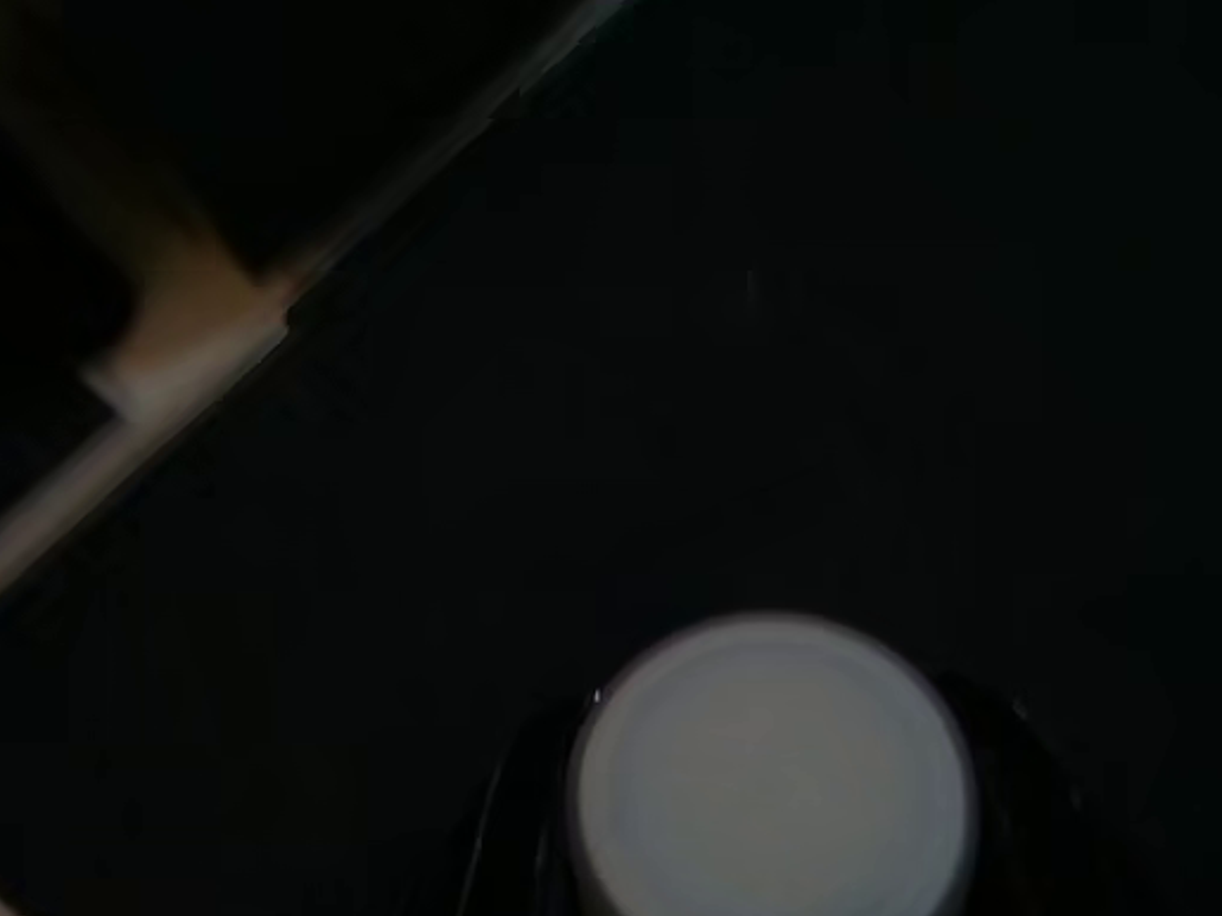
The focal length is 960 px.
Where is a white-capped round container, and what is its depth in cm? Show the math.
Location: (774, 808)
Edge pixels: (573, 838), (974, 838)
Size in the image = 974 - 573 = 401 px
Physical size ≈ 3.0 cm
Distance = focal length * physical size / size in the image = 960 * 3.0 / 401 = 7.2 cm
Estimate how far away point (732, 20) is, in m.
0.73
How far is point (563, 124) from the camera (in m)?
0.71
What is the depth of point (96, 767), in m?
0.60
